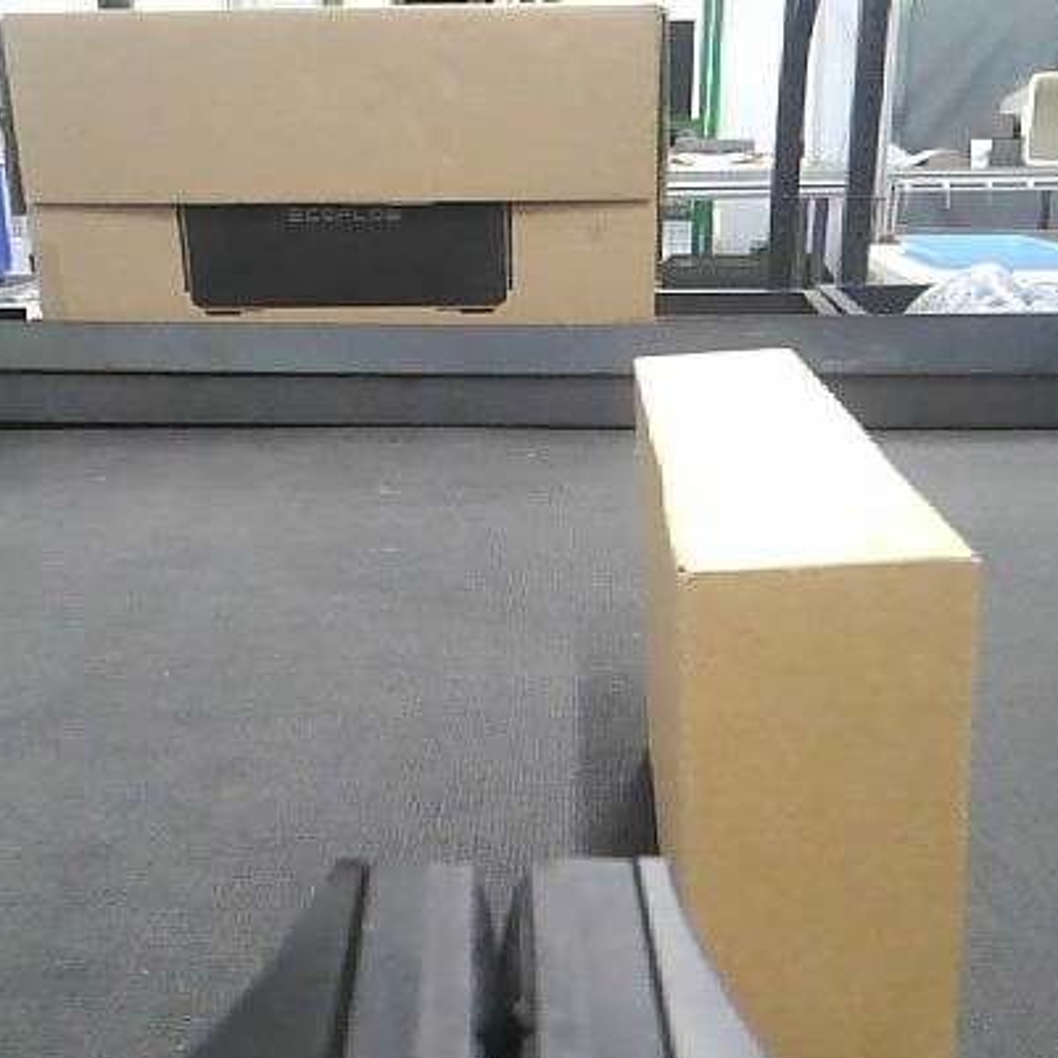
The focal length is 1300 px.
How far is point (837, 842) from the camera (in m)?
0.259
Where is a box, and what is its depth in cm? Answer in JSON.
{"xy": [449, 159], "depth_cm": 92.9}
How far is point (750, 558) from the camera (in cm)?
25.1
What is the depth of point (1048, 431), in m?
0.925
